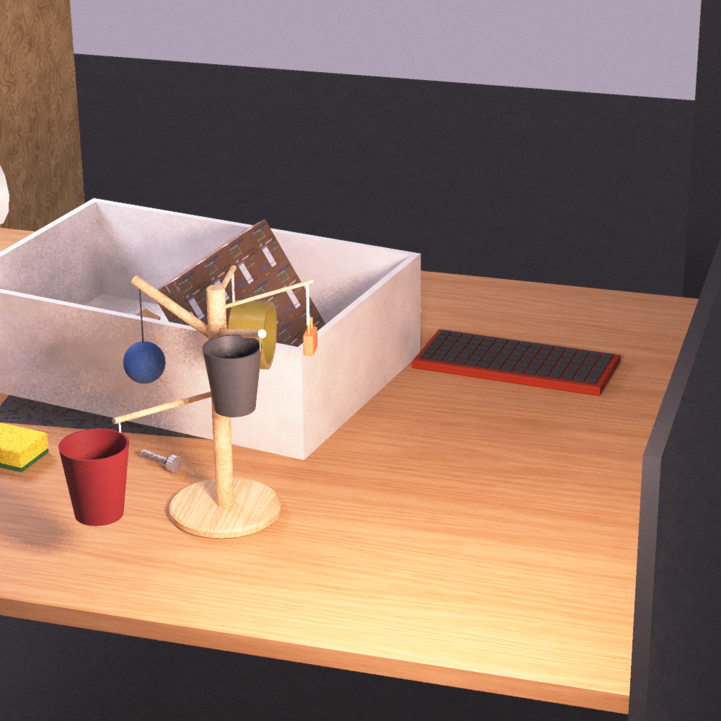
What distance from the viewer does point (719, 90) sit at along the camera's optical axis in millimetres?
4235

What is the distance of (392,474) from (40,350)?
1.908 feet

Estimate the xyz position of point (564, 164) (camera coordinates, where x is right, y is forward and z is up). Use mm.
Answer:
(681, 6593, 655)

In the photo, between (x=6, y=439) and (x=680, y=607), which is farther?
(x=6, y=439)

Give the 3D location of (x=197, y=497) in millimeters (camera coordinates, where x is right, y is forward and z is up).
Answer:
(-222, 2687, -186)

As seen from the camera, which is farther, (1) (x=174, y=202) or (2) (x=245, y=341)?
(1) (x=174, y=202)

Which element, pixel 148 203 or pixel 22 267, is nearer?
pixel 22 267

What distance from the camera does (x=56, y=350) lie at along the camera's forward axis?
2938 mm

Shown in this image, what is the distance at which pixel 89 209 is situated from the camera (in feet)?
10.77

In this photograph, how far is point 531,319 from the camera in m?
3.25

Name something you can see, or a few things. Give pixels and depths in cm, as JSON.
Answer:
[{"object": "cup", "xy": [96, 474], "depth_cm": 244.1}, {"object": "ball", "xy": [144, 362], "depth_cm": 261.7}]

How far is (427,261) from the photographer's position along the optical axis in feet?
19.10

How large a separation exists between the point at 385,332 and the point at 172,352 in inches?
13.58

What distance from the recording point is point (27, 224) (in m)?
4.76

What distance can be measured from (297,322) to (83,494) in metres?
0.72

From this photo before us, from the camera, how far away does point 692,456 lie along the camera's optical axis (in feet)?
8.10

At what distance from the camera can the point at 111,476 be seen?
245.3 centimetres

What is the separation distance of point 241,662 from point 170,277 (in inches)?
38.30
